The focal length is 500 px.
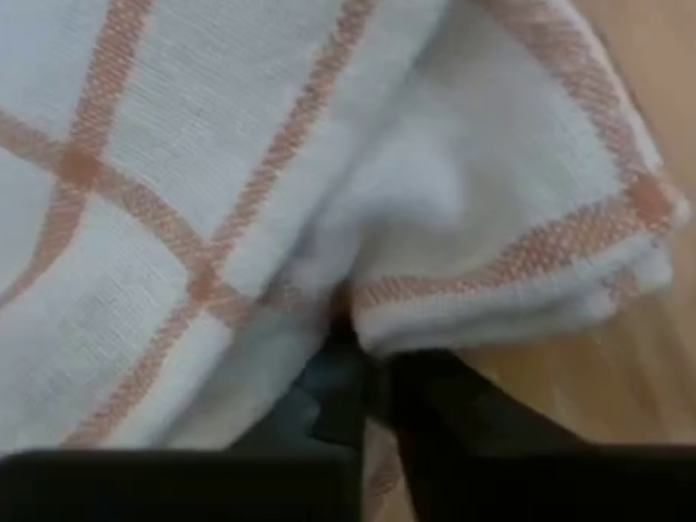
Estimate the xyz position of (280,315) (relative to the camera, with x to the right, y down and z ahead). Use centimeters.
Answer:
(-1.2, 1.0, 9.1)

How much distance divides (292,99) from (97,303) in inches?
2.23

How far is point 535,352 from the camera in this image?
3.79 inches

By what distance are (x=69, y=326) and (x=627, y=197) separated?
105 millimetres

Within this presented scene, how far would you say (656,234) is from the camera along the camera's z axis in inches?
3.03

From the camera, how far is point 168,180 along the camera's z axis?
0.093 meters

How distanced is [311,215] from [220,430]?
46 millimetres

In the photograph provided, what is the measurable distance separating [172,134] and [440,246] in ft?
0.175

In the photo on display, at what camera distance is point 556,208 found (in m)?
0.079

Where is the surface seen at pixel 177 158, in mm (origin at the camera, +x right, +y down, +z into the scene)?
(-32, -19, 92)

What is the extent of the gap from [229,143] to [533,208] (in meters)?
0.053

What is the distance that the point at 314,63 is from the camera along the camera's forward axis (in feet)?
0.267

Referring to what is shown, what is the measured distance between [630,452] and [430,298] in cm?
4.9

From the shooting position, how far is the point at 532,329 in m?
0.085

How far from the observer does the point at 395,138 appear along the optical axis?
0.083m

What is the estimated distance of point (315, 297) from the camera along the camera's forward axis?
9.0cm

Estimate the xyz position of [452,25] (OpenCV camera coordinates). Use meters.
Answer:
(0.017, -0.038, 0.080)

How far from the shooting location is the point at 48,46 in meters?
0.096
